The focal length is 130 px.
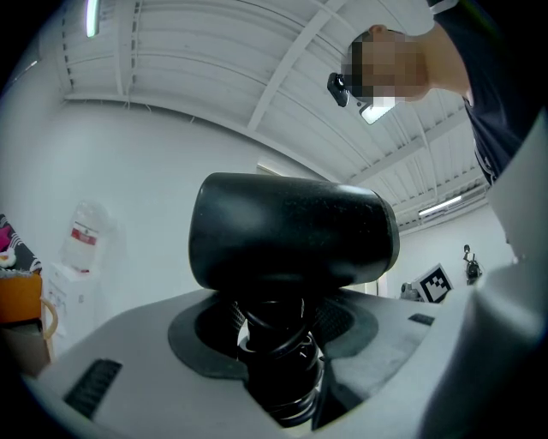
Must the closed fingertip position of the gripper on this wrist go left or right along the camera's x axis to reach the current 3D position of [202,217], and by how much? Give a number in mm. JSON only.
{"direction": "left", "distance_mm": 49}

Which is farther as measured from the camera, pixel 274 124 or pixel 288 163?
pixel 288 163

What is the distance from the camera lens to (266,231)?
0.231 feet

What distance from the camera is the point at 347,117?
1.236 meters

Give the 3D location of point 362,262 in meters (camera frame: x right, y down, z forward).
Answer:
(0.061, 0.030, 0.076)

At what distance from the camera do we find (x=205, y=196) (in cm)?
7.3

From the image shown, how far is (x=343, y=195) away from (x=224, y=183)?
0.080 meters

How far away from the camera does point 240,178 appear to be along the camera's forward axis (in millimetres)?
83

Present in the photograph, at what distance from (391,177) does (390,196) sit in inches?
29.60

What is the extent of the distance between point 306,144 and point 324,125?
0.368m

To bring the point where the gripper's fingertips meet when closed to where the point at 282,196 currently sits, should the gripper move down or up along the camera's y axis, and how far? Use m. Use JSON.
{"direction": "up", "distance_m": 0.067}

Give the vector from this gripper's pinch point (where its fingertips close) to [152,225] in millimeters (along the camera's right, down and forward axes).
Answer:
(-969, -11, 698)

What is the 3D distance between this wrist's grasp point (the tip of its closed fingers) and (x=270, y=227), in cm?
6.4

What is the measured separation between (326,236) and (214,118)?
184.1 centimetres

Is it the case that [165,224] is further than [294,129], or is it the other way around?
[294,129]

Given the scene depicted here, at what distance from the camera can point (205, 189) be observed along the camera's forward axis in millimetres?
76

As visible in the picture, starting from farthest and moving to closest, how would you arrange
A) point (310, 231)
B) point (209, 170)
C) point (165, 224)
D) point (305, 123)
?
1. point (305, 123)
2. point (209, 170)
3. point (165, 224)
4. point (310, 231)

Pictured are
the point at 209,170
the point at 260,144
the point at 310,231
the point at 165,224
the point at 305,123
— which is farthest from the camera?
the point at 260,144

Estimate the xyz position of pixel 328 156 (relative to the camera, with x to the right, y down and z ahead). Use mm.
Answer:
(870, -1008, 1850)

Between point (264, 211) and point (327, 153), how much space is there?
7.194 ft

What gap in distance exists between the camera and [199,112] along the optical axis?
114.6cm

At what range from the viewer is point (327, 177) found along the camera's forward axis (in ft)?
6.525

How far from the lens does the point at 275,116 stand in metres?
1.367

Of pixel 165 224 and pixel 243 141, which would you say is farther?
pixel 243 141

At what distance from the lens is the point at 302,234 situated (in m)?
0.072

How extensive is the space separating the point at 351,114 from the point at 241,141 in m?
1.455

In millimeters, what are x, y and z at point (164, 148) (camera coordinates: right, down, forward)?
(-1127, -737, 1004)
